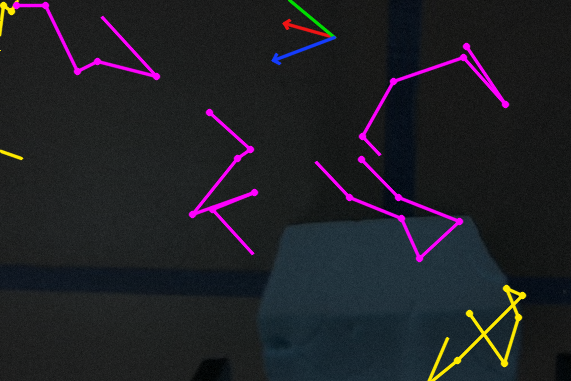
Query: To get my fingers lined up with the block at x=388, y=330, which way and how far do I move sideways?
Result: left by 0.3 centimeters
